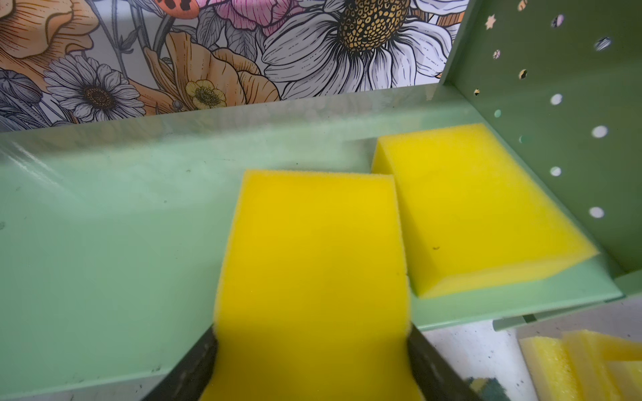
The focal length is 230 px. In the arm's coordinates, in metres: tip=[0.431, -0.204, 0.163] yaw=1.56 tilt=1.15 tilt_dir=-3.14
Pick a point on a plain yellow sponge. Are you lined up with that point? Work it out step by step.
Plain yellow sponge: pixel (553, 376)
Going straight down, the gripper lands at: (312, 333)
Error right in the image ≈ 0.187 m
Error up in the image ≈ -0.015 m
Image right, in the arm's axes = (cos(yaw), sin(yaw)) = (cos(1.56), sin(1.56)) = (0.011, 1.000)
Image up, in the arm's axes = (-sin(yaw), cos(yaw)) = (-1.000, 0.011)
Move = error right × image right + error up × image up = 0.187 × (0.011, 1.000) + (-0.015) × (-1.000, 0.011) = (0.017, 0.187) m
Goal = tip + move = (0.431, -0.204) + (0.017, 0.187) = (0.448, -0.017) m
Distance to move = √(0.017² + 0.187²) = 0.188 m
Lined up (within 0.02 m)? 0.188 ≥ 0.02, so no
